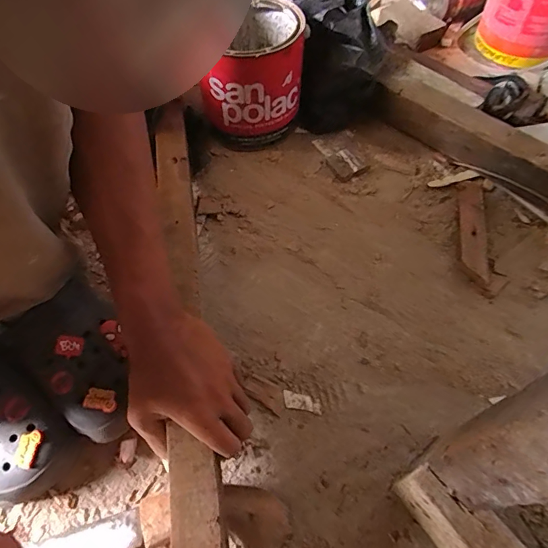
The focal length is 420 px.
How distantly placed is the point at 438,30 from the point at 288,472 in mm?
725

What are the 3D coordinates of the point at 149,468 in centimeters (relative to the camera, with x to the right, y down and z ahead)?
(-12.5, 19.2, 42.6)

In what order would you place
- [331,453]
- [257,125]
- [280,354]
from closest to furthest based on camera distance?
[331,453] → [280,354] → [257,125]

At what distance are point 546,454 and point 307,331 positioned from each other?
0.281m

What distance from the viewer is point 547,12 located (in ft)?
2.187

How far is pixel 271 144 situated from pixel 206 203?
0.476 ft

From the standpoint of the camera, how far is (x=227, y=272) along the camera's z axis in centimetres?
53.7

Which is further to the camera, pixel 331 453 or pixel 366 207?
pixel 366 207

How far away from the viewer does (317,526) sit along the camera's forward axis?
407mm

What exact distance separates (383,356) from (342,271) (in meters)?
0.115

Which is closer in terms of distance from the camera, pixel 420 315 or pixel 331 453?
pixel 331 453

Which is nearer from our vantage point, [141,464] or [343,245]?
[141,464]

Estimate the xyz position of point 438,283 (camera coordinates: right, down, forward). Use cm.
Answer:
(20.0, 1.0, 53.5)

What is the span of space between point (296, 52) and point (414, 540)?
551 mm

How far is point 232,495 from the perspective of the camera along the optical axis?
0.393m

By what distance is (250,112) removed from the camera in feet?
1.890

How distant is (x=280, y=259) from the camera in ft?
1.793

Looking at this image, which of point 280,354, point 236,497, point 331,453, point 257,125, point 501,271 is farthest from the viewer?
point 257,125

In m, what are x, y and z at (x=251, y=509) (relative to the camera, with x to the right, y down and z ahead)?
(-0.021, 0.206, 0.385)

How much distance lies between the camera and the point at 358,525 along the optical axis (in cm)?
40.7

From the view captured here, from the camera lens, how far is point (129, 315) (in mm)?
355

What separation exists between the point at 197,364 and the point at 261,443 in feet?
0.443

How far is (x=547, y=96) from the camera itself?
696mm
